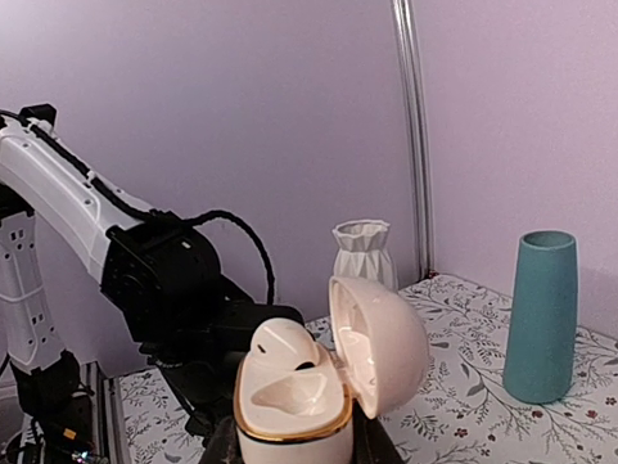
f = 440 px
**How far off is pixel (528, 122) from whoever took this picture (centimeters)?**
66.4cm.

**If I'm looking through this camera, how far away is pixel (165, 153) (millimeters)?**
710mm.

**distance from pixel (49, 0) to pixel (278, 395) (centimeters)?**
75.9cm.

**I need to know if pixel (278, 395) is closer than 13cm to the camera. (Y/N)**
Y.

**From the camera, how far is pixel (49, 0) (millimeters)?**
563mm.

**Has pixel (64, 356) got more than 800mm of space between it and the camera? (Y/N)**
N.

